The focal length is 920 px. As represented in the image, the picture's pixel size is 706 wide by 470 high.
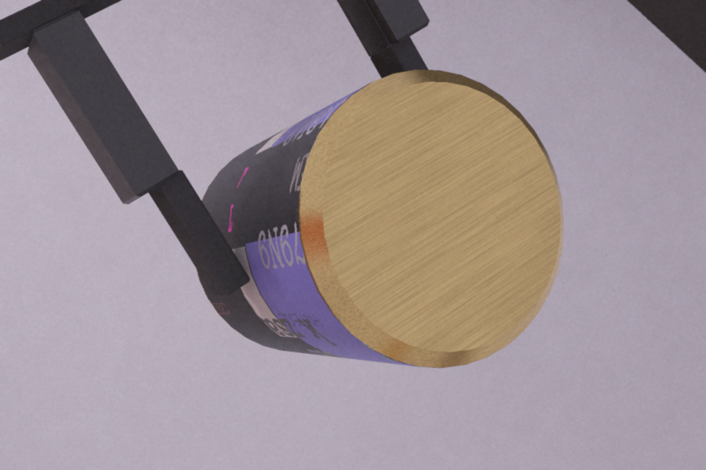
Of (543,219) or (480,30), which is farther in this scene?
(480,30)

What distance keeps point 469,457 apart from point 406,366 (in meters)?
0.070

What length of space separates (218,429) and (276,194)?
392mm

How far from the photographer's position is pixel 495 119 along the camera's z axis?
0.231m

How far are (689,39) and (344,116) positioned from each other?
2.841 feet

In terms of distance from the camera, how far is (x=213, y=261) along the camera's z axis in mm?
248

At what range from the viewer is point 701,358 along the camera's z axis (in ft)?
1.994

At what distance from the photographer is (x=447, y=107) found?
226 millimetres

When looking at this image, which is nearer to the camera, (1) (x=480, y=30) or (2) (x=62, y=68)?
(2) (x=62, y=68)

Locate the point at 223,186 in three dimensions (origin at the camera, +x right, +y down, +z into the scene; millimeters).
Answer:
(-40, -15, 286)

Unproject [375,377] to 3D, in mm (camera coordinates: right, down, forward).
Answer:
(15, 94, 603)

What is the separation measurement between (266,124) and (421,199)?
0.459 m

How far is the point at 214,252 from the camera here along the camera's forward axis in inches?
9.78

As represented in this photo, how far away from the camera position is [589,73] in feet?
2.239

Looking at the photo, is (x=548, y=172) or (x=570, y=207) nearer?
(x=548, y=172)

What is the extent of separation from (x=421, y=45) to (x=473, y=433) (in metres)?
0.289

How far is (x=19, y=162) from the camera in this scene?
2.156 ft

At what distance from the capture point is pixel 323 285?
0.213 metres

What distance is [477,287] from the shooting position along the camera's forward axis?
226 millimetres

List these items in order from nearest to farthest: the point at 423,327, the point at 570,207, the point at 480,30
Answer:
the point at 423,327 → the point at 570,207 → the point at 480,30

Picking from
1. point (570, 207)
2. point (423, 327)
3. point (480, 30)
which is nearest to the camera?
point (423, 327)

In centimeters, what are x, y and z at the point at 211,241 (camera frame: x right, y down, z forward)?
(-3.8, 0.2, 24.8)

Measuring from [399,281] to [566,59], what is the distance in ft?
1.682
